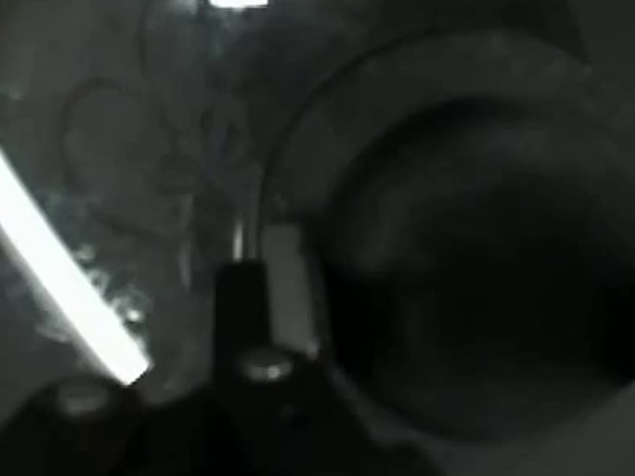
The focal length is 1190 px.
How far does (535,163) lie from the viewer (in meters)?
0.15

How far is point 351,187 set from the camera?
15.8 centimetres

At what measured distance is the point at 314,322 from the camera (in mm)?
139

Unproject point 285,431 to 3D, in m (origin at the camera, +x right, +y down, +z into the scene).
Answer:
(-0.003, 0.018, 0.115)

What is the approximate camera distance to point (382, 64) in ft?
0.56

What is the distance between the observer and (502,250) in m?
0.15

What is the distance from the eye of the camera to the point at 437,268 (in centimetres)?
15.5

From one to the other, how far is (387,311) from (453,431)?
0.02 metres

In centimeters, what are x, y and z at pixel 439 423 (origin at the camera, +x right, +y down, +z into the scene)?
(1.6, 2.5, 16.2)

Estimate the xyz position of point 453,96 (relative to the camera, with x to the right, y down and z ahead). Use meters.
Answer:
(0.018, -0.019, 0.160)

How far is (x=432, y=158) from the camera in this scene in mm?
155

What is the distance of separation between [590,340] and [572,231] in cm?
1.5

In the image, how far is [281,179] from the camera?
0.567 feet

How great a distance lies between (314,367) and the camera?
0.419 ft
